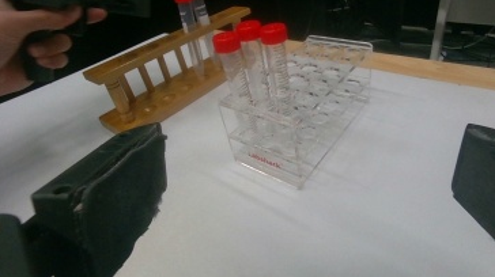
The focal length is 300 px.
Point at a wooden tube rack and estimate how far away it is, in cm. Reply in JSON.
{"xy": [146, 107], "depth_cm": 37.8}
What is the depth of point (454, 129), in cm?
29.5
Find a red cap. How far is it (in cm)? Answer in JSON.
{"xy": [274, 30], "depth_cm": 22.4}
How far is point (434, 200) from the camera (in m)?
0.232
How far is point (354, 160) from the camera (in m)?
0.278
